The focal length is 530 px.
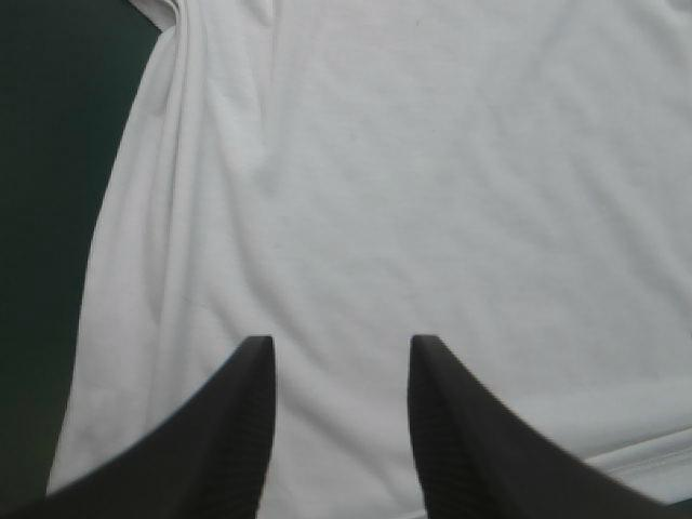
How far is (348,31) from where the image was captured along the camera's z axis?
0.874 ft

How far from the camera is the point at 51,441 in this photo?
25.0 centimetres

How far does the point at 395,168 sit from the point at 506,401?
0.13 m

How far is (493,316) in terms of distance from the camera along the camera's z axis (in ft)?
0.87

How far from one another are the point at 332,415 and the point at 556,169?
0.542 feet

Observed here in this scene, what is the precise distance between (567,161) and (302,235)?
140mm

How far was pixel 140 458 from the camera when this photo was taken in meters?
0.07

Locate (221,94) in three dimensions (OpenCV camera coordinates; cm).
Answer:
(-5.8, -6.7, 25.8)

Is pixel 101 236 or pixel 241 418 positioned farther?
pixel 101 236

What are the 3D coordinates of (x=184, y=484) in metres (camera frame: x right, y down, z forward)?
(-0.019, 0.030, 0.064)

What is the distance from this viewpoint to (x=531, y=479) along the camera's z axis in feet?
0.22

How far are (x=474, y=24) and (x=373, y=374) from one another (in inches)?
7.15

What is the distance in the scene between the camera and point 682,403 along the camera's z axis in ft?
0.88

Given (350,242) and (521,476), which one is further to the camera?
(350,242)

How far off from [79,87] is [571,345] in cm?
27.0

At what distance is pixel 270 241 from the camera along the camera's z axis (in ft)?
0.84

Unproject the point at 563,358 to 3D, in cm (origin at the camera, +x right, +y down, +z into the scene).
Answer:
(11.0, 6.2, 26.7)

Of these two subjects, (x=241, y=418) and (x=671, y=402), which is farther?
(x=671, y=402)

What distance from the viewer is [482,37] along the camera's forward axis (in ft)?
0.89

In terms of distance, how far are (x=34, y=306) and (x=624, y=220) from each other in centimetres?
29.0

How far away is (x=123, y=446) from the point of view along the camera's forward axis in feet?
0.83
